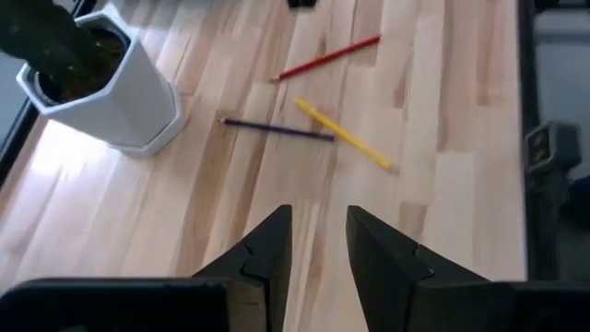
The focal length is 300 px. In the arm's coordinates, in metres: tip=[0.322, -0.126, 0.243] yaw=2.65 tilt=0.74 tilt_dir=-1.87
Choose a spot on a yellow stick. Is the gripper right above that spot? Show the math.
Yellow stick: at (373, 155)
Where the gripper would land: (343, 265)
Gap right in the picture ≈ 0.046 m
Gap up in the picture ≈ 0.135 m
Picture right, in the arm's axes = (cos(yaw), sin(yaw)) = (cos(2.65), sin(2.65)) = (-0.882, 0.472)
Picture up, in the arm's axes = (-sin(yaw), cos(yaw)) = (-0.472, -0.882)
Move = gap right * picture right + gap up * picture up = 0.046 * (-0.882, 0.472) + 0.135 * (-0.472, -0.882) = (-0.104, -0.097) m
Target = tip + move = (0.322, -0.126) + (-0.104, -0.097) = (0.218, -0.223) m
Length of the move = sqrt((-0.104)^2 + (-0.097)^2) = 0.142 m
Lined up (within 0.02 m)? 0.142 >= 0.02, so no
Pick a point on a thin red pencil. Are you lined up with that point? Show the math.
Thin red pencil: at (365, 42)
Where the gripper would land: (343, 265)
Gap right in the picture ≈ 0.050 m
Gap up in the picture ≈ 0.314 m
Picture right, in the arm's axes = (cos(yaw), sin(yaw)) = (cos(2.65), sin(2.65)) = (-0.882, 0.472)
Picture up, in the arm's axes = (-sin(yaw), cos(yaw)) = (-0.472, -0.882)
Move = gap right * picture right + gap up * picture up = 0.050 * (-0.882, 0.472) + 0.314 * (-0.472, -0.882) = (-0.192, -0.253) m
Target = tip + move = (0.322, -0.126) + (-0.192, -0.253) = (0.130, -0.379) m
Length of the move = sqrt((-0.192)^2 + (-0.253)^2) = 0.318 m
Lined up (within 0.02 m)? 0.318 >= 0.02, so no
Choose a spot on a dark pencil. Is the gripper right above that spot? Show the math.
Dark pencil: at (230, 121)
Where the gripper would land: (343, 265)
Gap right in the picture ≈ -0.152 m
Gap up in the picture ≈ 0.201 m
Picture right, in the arm's axes = (cos(yaw), sin(yaw)) = (cos(2.65), sin(2.65)) = (-0.882, 0.472)
Picture up, in the arm's axes = (-sin(yaw), cos(yaw)) = (-0.472, -0.882)
Move = gap right * picture right + gap up * picture up = -0.152 * (-0.882, 0.472) + 0.201 * (-0.472, -0.882) = (0.039, -0.249) m
Target = tip + move = (0.322, -0.126) + (0.039, -0.249) = (0.361, -0.375) m
Length of the move = sqrt(0.039^2 + (-0.249)^2) = 0.252 m
Lined up (within 0.02 m)? 0.252 >= 0.02, so no
